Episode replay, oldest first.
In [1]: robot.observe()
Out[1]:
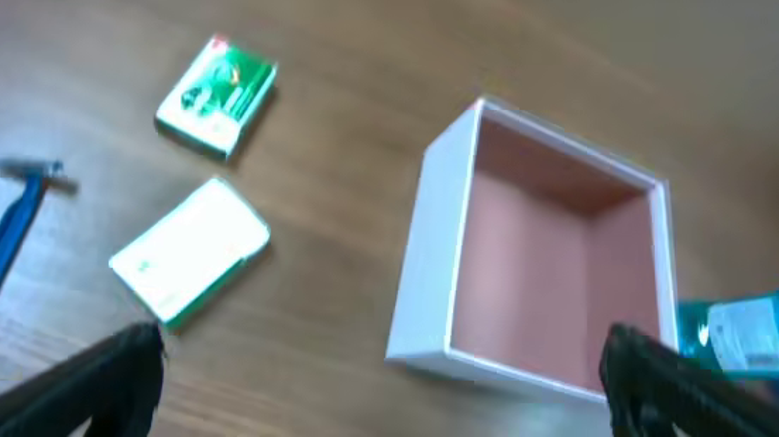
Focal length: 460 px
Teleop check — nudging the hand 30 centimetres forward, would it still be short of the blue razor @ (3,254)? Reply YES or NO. NO
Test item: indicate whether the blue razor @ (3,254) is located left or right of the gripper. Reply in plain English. From what I can see, left.
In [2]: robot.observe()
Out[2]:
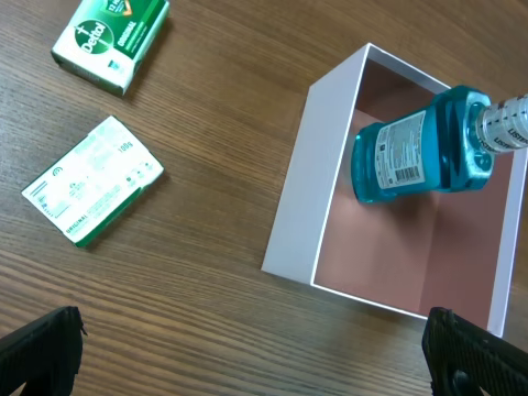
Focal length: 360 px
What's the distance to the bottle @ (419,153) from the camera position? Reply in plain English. About 28 centimetres from the camera.
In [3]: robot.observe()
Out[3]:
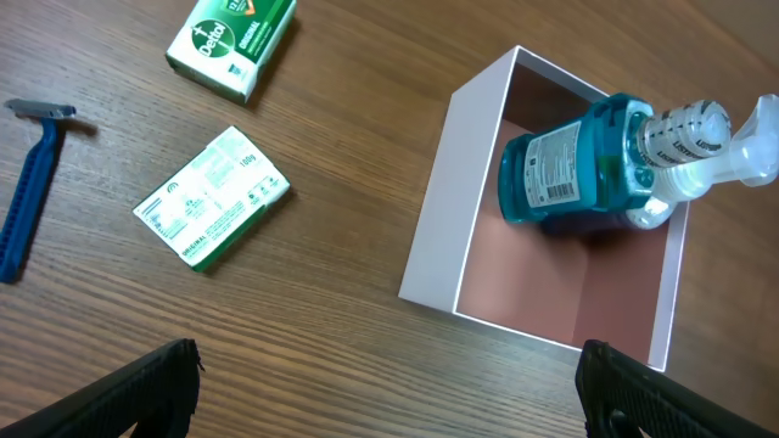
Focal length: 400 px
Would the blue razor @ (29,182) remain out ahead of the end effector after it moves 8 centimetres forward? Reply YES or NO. YES
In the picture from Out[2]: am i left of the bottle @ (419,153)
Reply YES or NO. YES
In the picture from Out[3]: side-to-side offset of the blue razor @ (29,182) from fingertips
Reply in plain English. 22 centimetres left.
